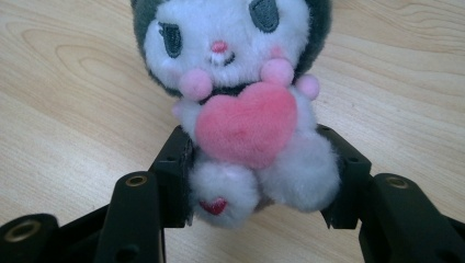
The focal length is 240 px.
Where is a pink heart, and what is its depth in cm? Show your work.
Location: (247, 123)
Endpoints: (202, 110), (291, 133)
Span in the image = √((291 − 202)² + (133 − 110)²) = 92 px
Actual span ≈ 2.8 cm
Distance from the camera = focal length × actual span / span in the image = 240 × 2.8 / 92 = 7.3 cm
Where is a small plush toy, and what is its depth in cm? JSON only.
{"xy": [229, 50], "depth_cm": 7.4}
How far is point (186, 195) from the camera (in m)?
0.078
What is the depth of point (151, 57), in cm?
8.1
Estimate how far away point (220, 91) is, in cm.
8.1
